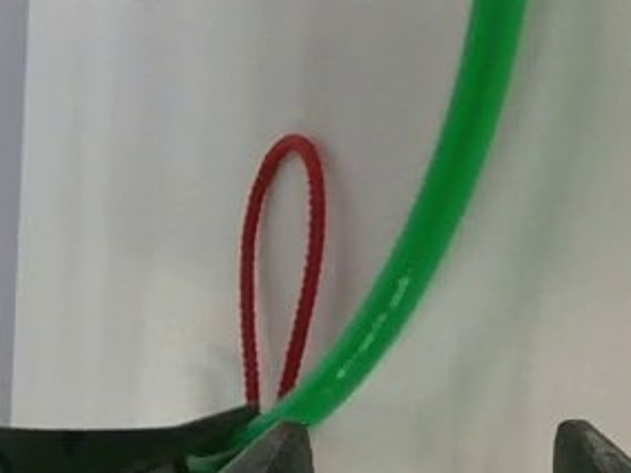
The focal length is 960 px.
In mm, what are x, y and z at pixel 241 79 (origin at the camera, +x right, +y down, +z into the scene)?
(-27, -60, 387)

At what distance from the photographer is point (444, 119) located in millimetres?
255

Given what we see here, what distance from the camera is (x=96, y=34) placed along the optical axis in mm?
563

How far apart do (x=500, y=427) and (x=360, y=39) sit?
13.5cm

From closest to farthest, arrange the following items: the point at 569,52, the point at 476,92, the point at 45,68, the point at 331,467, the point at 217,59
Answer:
the point at 569,52 < the point at 476,92 < the point at 331,467 < the point at 217,59 < the point at 45,68

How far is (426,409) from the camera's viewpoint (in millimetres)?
268

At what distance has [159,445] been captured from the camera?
276 millimetres

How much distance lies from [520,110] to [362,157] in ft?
0.248

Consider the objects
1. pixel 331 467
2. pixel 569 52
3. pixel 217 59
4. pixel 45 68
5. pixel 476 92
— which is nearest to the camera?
pixel 569 52

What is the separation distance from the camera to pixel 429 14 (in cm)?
27.7

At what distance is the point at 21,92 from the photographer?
78.5 centimetres

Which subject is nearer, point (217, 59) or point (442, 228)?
point (442, 228)

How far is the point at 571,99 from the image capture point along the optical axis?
0.222m

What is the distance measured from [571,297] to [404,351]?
0.233 feet

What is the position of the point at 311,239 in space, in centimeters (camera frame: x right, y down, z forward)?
(0.0, 0.2, 32.2)

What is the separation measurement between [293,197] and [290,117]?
0.029 meters

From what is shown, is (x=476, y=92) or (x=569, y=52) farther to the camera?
(x=476, y=92)

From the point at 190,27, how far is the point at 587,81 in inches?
9.95

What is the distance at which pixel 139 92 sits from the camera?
1.623ft

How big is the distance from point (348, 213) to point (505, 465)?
105mm

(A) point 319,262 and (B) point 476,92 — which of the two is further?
(A) point 319,262

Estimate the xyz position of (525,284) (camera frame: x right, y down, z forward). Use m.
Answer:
(0.052, 0.012, 0.233)

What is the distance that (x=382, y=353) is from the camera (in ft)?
0.941
